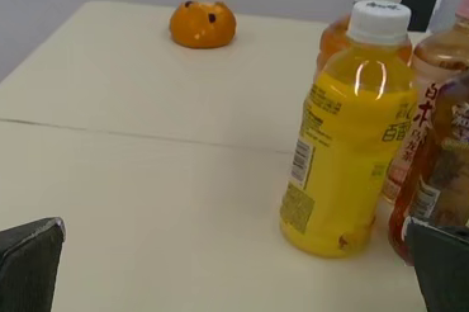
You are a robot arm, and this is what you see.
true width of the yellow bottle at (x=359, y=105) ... 56 mm
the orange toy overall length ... 81 mm
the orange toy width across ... 55 mm
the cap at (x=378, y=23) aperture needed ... 30 mm
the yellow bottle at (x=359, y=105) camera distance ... 267 mm
